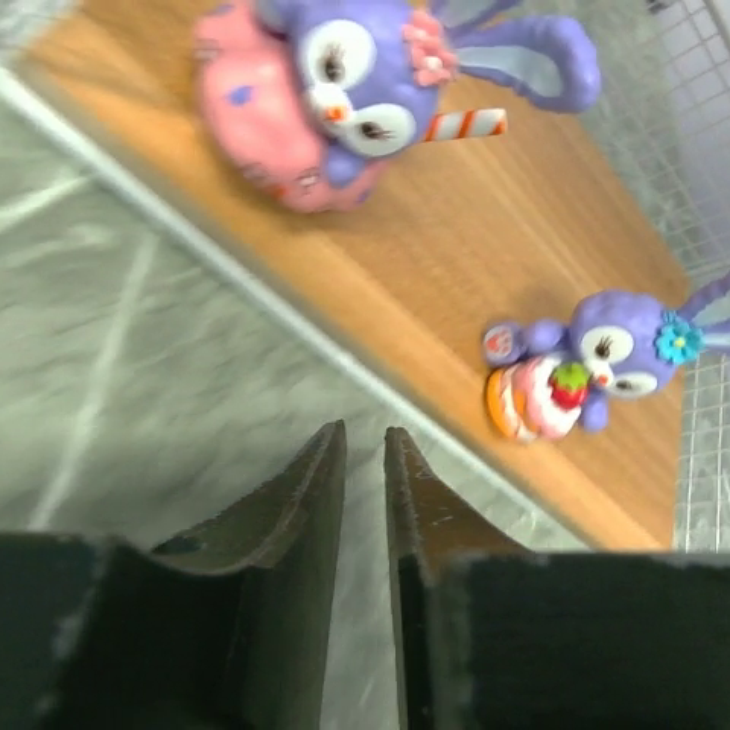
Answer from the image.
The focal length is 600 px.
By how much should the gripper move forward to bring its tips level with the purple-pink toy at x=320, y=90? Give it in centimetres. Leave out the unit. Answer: 4.0
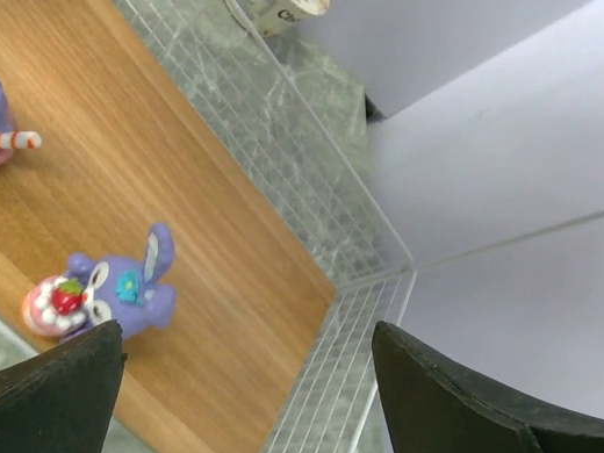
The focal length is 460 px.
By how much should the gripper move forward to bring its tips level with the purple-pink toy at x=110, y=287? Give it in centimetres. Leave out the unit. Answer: 3.6
